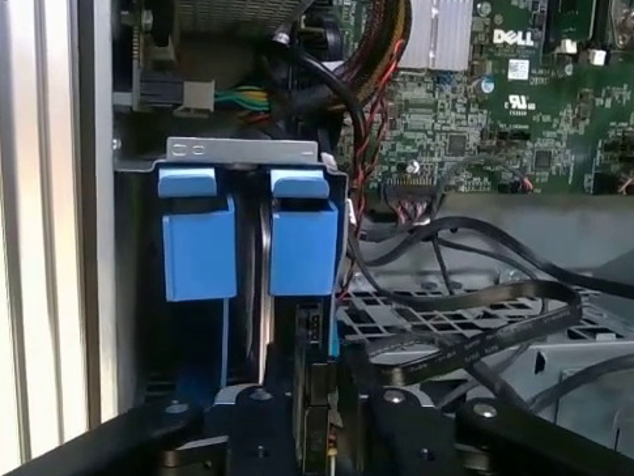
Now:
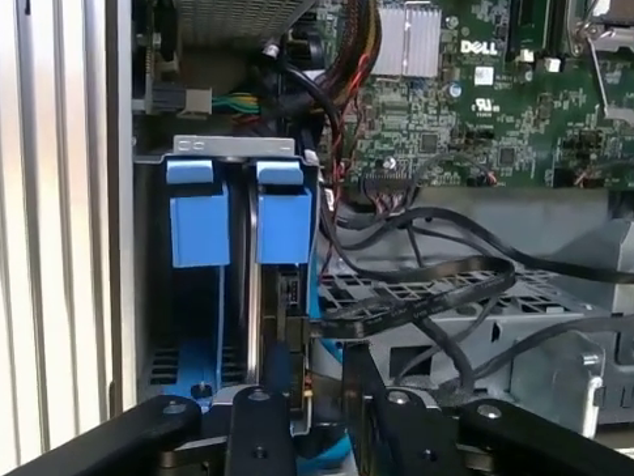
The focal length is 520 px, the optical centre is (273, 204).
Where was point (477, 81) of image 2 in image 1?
[511, 76]
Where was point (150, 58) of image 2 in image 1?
[139, 41]
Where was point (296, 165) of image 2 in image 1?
[319, 174]
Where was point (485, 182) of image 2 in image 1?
[520, 188]
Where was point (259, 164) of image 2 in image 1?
[274, 172]
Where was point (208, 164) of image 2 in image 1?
[210, 173]
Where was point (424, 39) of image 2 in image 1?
[453, 28]
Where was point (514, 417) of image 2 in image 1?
on the gripper
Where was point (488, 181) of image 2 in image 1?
[523, 187]
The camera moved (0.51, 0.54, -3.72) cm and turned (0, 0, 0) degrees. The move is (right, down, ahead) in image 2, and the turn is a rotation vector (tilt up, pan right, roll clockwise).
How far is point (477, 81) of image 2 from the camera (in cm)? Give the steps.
Same point in image 1: (511, 76)
Lens distortion: small
With the camera's turn undone = (511, 76) rotated by (0, 0, 0) degrees = (511, 76)
Shift in x = 511 - 477 = 34 px
Pixels from centre = 511 - 273 = 238 px
Depth = (focal length * move right - pixels from centre * move ahead) / shift = (520 * 0.51 - 238 * (-3.72)) / 34 = (265.2 - (-885.36)) / 34 = 1150.56 / 34 = 33.8 cm
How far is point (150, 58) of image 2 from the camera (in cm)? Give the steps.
Same point in image 1: (139, 41)
Lens distortion: small
With the camera's turn undone = (139, 41) rotated by (0, 0, 0) degrees = (139, 41)
Shift in y = 41 - 58 = -17 px
Pixels from centre = 41 - 204 = -163 px
Depth = (focal length * move down - pixels from centre * move ahead) / shift = (520 * 0.54 - (-163) * (-3.72)) / (-17) = (280.8 - 606.36) / (-17) = -325.56 / (-17) = 19.2 cm
